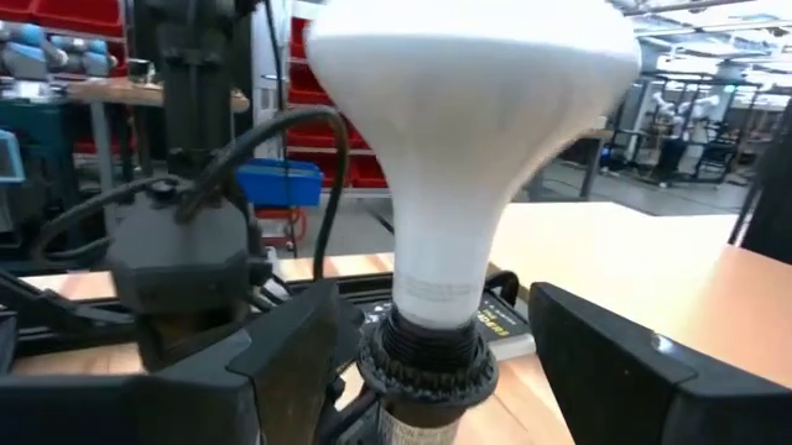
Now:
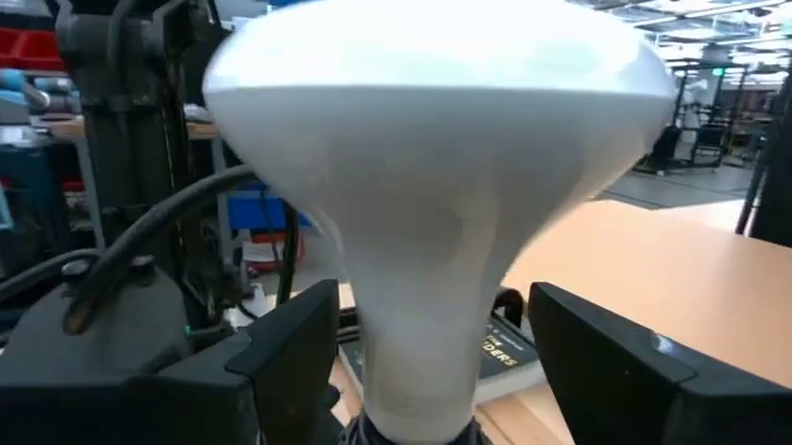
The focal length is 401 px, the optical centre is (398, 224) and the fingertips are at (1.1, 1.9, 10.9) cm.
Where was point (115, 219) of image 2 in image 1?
[180, 158]
